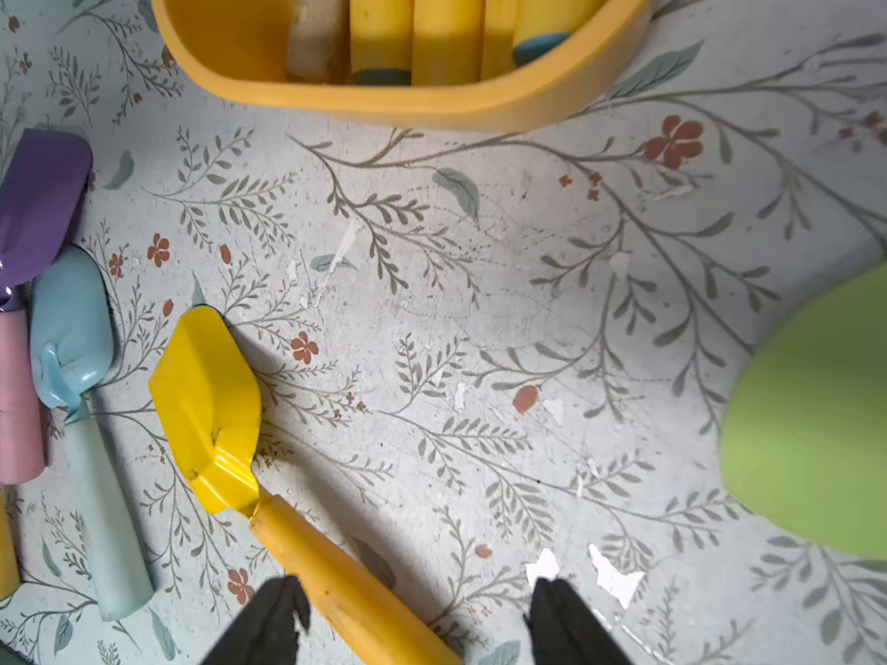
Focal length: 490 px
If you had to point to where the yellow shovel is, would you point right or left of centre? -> left
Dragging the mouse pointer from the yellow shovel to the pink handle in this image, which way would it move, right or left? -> left
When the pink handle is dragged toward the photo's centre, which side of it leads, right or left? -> right
